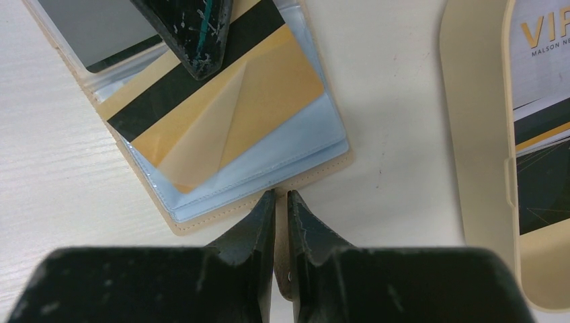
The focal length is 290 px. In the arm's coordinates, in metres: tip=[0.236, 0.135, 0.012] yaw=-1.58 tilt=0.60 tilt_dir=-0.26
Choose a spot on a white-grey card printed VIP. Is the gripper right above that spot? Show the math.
White-grey card printed VIP: pixel (541, 16)
Spot straight below the gripper: (279, 193)
Gap right in the picture ≈ 0.113 m
Gap up in the picture ≈ 0.084 m
Picture right, in the arm's axes = (cos(yaw), sin(yaw)) = (cos(-1.58), sin(-1.58)) = (-0.009, -1.000)
Picture up, in the arm's axes = (-sin(yaw), cos(yaw)) = (1.000, -0.009)
Move = gap right · picture right + gap up · picture up = 0.113 · (-0.009, -1.000) + 0.084 · (1.000, -0.009) = (0.083, -0.114) m
Target = tip + move = (0.236, 0.135) + (0.083, -0.114) = (0.319, 0.021) m
Distance to move = √(0.083² + (-0.114)²) = 0.141 m
Lined up (within 0.02 m)? 0.141 ≥ 0.02, so no
